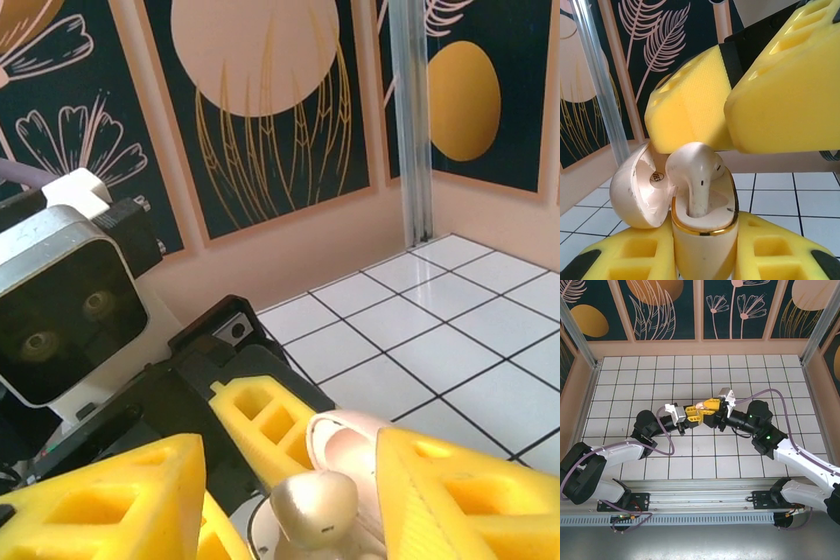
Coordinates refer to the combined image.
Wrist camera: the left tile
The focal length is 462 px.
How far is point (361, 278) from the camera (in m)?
0.761
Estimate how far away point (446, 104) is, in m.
0.744
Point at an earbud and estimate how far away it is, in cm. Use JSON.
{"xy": [314, 509], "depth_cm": 9.2}
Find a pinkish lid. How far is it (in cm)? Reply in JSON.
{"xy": [356, 443], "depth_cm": 10.4}
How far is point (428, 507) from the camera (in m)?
0.062
